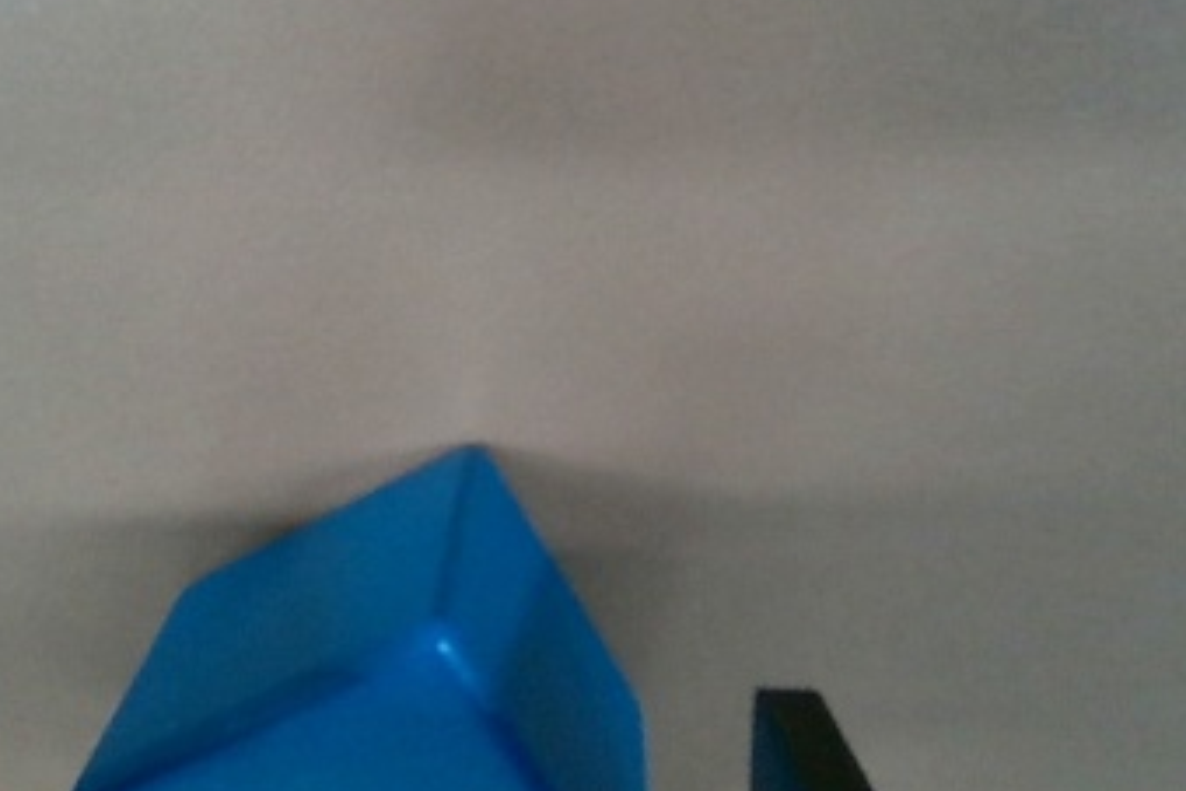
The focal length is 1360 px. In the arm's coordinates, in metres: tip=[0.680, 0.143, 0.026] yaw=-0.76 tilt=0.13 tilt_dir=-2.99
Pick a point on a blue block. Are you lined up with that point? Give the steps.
Blue block: at (365, 785)
Going straight down, the gripper lands at: (381, 722)
Offset right in the image: about 0.002 m
Offset up in the image: about 0.010 m, ignoring height (the point only appears below the landing spot because of the viewpoint)
Image right, in the arm's axes = (cos(yaw), sin(yaw)) = (cos(-0.76), sin(-0.76)) = (0.725, -0.689)
Image up, in the arm's axes = (-sin(yaw), cos(yaw)) = (0.689, 0.725)
Move = offset right * image right + offset up * image up = 0.002 * (0.725, -0.689) + 0.010 * (0.689, 0.725) = (0.008, 0.006) m
New position = tip + move = (0.680, 0.143) + (0.008, 0.006) = (0.688, 0.149) m
Length of the move = sqrt(0.008^2 + 0.006^2) = 0.010 m
Lined up (within 0.02 m)? 0.010 < 0.02, so yes
